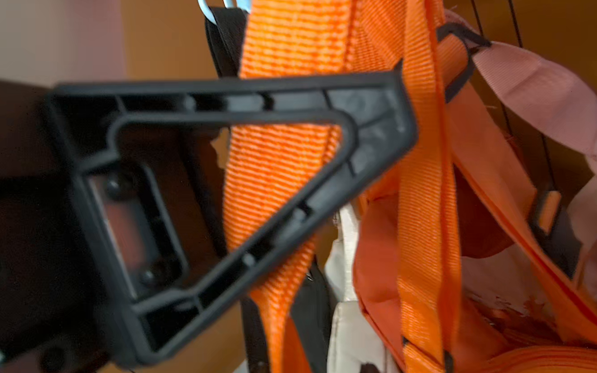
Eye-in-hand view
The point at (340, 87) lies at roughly 6.3 centimetres from the camera.
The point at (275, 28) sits 7.1 centimetres from the camera.
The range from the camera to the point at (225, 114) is 7.2 centimetres.
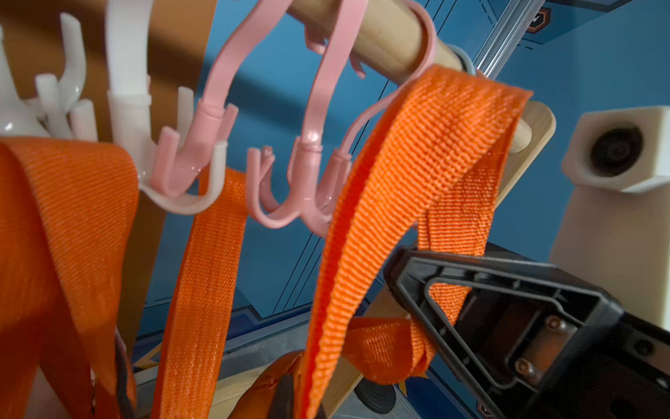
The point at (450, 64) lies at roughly 17.4 centimetres from the camera.
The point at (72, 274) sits 8.5 centimetres from the camera.
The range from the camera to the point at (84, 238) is 8.7 centimetres.
